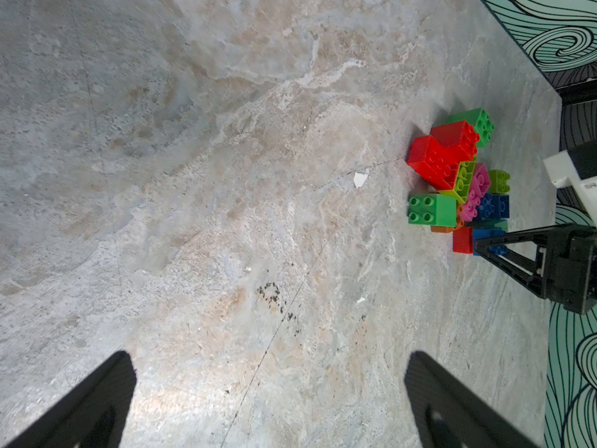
Question: After a vertical cut through the gripper's center, which piece, right or left, should I keep to get rid of the lego seen at <433, 208>?
1) right 2) left
Answer: 2

Question: If I slice the image with a vertical cut through the gripper, which piece, right or left, would not contain the lego seen at <433, 208>?
1) left 2) right
Answer: 1

